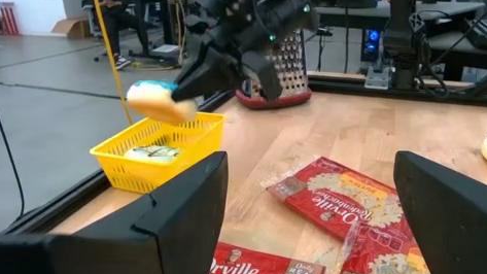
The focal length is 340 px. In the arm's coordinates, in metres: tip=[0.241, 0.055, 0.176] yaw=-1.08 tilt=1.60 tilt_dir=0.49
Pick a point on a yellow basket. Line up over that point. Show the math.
Yellow basket: pixel (136, 174)
Where the gripper would land: below the picture
Offset right in the picture: about -0.180 m
Offset up in the picture: about 0.241 m
Picture right, in the arm's axes = (cos(yaw), sin(yaw)) = (cos(-1.08), sin(-1.08)) = (0.471, -0.882)
Picture up, in the arm's axes = (-sin(yaw), cos(yaw)) = (0.882, 0.471)
Move = offset right * picture right + offset up * picture up = -0.180 * (0.471, -0.882) + 0.241 * (0.882, 0.471) = (0.128, 0.272) m
Target = tip + move = (0.241, 0.055) + (0.128, 0.272) = (0.369, 0.327) m
Length of the move = sqrt(0.128^2 + 0.272^2) = 0.301 m
Lined up to begin with (within 0.02 m)? 0.301 >= 0.02, so no
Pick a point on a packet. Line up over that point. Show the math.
Packet: pixel (243, 267)
Where the gripper would land: below the picture
Offset right in the picture: about -0.044 m
Offset up in the picture: about 0.128 m
Picture right, in the arm's axes = (cos(yaw), sin(yaw)) = (cos(-1.08), sin(-1.08)) = (0.471, -0.882)
Picture up, in the arm's axes = (-sin(yaw), cos(yaw)) = (0.882, 0.471)
Move = offset right * picture right + offset up * picture up = -0.044 * (0.471, -0.882) + 0.128 * (0.882, 0.471) = (0.092, 0.099) m
Target = tip + move = (0.241, 0.055) + (0.092, 0.099) = (0.333, 0.154) m
Length of the move = sqrt(0.092^2 + 0.099^2) = 0.135 m
Lined up to begin with (within 0.02 m)? 0.135 >= 0.02, so no
